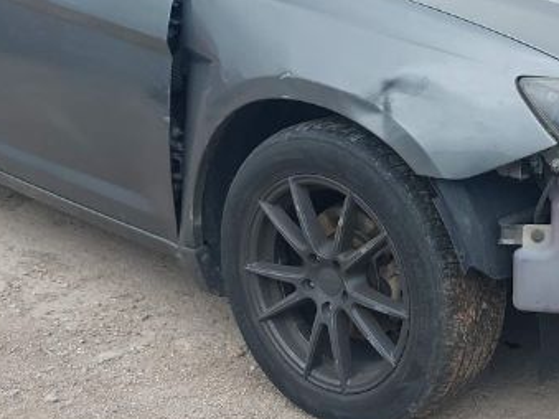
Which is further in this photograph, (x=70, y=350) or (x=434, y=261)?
(x=70, y=350)

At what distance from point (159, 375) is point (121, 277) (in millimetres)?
750

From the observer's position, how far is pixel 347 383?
116 inches

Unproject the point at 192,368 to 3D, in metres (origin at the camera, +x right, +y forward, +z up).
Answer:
(-0.24, 3.41, -0.44)

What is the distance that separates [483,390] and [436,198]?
766 millimetres

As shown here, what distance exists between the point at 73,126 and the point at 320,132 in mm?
1017

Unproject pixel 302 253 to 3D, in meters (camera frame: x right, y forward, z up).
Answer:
(0.06, 2.95, -0.11)

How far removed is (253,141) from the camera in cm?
314

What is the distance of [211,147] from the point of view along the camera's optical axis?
310 centimetres

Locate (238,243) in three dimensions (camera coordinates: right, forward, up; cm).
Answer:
(-10, 311, -9)

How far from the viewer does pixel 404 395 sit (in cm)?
280

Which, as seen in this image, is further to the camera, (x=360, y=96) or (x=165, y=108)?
(x=165, y=108)

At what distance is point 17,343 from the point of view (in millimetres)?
3638

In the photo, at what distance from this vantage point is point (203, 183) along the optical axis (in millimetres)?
3159

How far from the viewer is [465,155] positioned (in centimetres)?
247

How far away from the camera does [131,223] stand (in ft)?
11.4

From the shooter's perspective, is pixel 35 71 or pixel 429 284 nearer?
pixel 429 284

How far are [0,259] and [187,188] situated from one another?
4.38ft

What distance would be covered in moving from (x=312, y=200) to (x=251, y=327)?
0.42 m

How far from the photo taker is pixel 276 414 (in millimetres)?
3120

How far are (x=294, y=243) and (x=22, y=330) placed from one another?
45.0 inches
